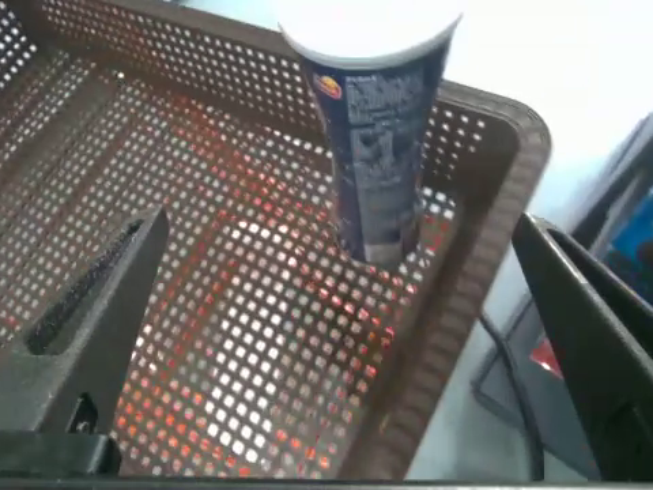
Operator: distance from camera to the basket at x=74, y=204 in cm?
Robot: Approximately 39 cm
Operator: Please compare pixel x=59, y=25 and pixel x=502, y=129 and say which is nearer to the camera.
Robot: Pixel x=502, y=129
Operator: Find the can. Give the pixel, then the depth in cm.
Robot: x=380, y=136, 18 cm
Operator: is the camera less than 15 cm away from pixel x=165, y=287
True or false?
Robot: False
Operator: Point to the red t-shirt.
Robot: The camera can't see the red t-shirt from here.
